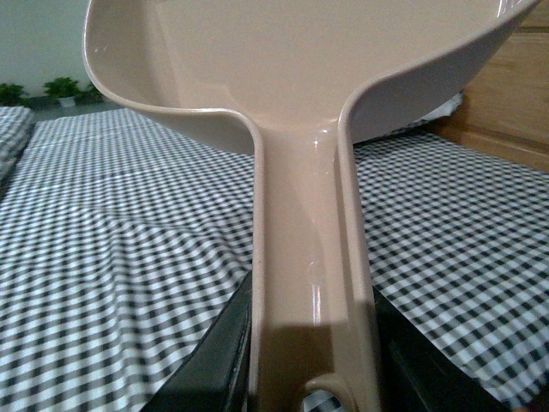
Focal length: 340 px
- camera-to-beige dustpan seen at (x=292, y=77) distance: 17.9 centimetres
- camera-nearest of pixel (x=484, y=161) and pixel (x=80, y=240): Pixel (x=80, y=240)
- pixel (x=418, y=271) camera range: 47.7 centimetres
